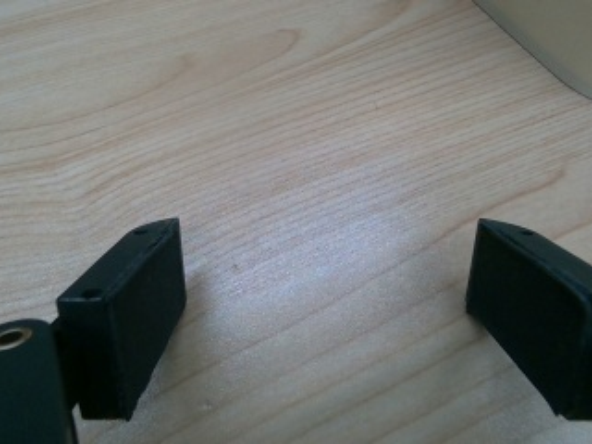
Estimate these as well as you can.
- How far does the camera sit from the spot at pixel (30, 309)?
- about 10.7 cm
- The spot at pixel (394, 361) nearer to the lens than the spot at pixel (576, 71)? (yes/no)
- yes
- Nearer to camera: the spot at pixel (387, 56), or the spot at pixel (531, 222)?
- the spot at pixel (531, 222)
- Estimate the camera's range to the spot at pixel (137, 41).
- about 15.6 cm
